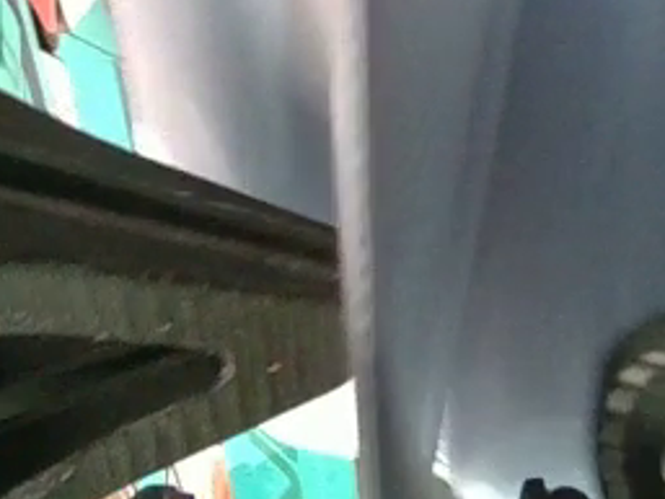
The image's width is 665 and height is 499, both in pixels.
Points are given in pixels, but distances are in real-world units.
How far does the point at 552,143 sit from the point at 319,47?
0.04 metres

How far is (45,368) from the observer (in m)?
0.14

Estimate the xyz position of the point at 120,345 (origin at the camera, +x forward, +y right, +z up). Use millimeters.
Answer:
(132, -27, -12)

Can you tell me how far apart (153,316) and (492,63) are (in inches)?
1.75

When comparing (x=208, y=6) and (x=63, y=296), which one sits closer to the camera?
(x=63, y=296)

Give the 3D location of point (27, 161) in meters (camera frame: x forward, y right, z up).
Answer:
(0.115, -0.035, 0.010)

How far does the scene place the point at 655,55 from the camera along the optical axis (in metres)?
0.08

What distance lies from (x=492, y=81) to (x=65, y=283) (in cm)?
4.8

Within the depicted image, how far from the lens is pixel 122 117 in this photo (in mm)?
212

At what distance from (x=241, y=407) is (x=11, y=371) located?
0.04 m

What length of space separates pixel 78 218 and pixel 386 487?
0.05 meters

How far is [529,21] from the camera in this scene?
0.09 meters

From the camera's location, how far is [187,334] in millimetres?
112

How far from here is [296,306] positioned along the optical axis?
11.3cm

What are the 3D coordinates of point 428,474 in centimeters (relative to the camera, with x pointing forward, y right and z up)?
(12.4, 1.2, -2.7)

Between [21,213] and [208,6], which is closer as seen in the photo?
[21,213]

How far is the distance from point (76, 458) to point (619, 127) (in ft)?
0.24

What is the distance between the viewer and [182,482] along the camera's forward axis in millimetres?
272

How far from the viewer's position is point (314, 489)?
19.1 cm

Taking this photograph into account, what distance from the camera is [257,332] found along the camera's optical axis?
0.375 feet
